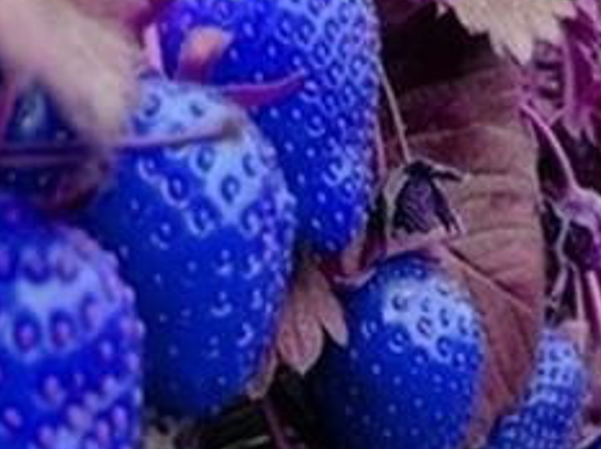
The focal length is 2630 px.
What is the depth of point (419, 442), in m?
0.35
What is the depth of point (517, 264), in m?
0.39
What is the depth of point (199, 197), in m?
0.27
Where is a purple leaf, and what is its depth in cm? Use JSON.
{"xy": [486, 202], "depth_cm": 38.5}
